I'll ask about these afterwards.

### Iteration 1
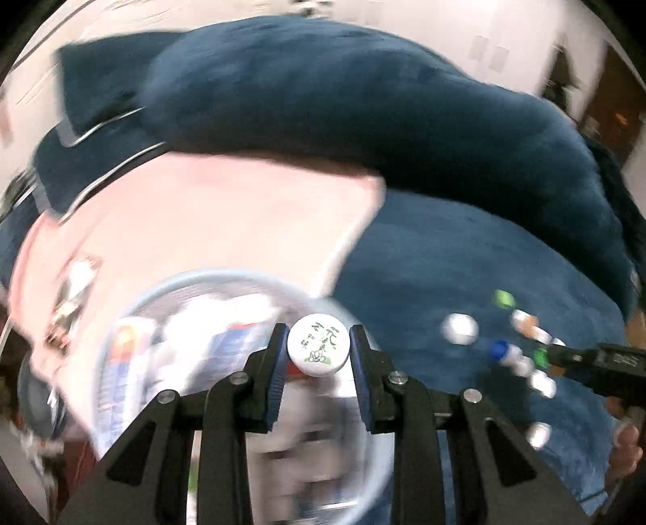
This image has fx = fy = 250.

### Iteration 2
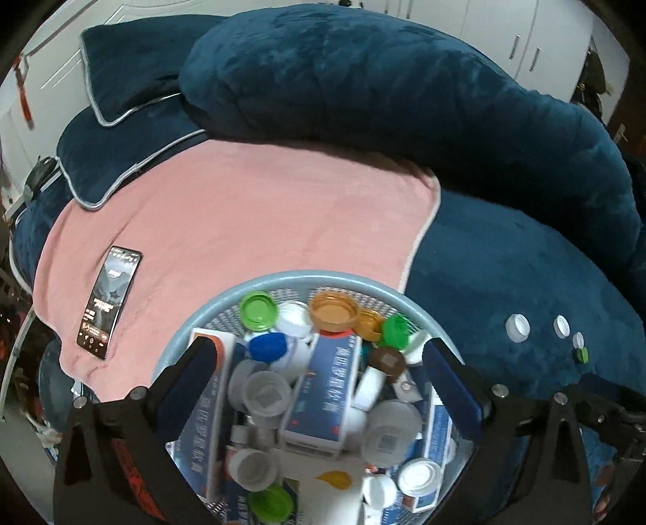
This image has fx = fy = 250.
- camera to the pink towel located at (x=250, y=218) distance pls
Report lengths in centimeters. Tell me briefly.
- It's roughly 33.0 centimetres from the lens.
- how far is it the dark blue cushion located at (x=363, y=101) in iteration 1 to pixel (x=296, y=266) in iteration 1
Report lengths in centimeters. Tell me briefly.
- About 27.8 centimetres apart.
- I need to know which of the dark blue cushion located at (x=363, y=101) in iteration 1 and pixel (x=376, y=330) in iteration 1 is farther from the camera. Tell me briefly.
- The dark blue cushion located at (x=363, y=101) in iteration 1.
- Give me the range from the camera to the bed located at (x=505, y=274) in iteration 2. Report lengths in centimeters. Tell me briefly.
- It's about 32.4 centimetres away.
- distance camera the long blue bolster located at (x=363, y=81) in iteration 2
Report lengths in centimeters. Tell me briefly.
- I'd say 31.1 centimetres.
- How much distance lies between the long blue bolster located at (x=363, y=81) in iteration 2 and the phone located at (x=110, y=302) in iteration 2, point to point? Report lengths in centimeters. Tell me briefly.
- Somewhere around 49.2 centimetres.
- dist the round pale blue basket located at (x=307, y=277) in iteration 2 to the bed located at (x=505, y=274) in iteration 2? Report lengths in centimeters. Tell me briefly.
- About 33.2 centimetres.
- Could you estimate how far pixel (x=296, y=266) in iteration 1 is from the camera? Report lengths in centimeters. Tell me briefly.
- About 31.3 centimetres.
